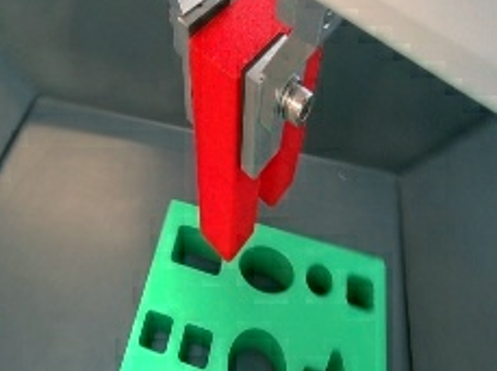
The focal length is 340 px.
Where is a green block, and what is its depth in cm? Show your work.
Position in the image: (270, 361)
Opposite edges: (131, 339), (385, 339)
Apparent size = 385 - 131 = 254 px
Actual size ≈ 23.4 cm
Depth = focal length · actual size / apparent size = 340 · 23.4 / 254 = 31.3 cm
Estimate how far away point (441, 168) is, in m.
0.375
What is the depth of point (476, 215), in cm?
31.6
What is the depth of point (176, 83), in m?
0.452
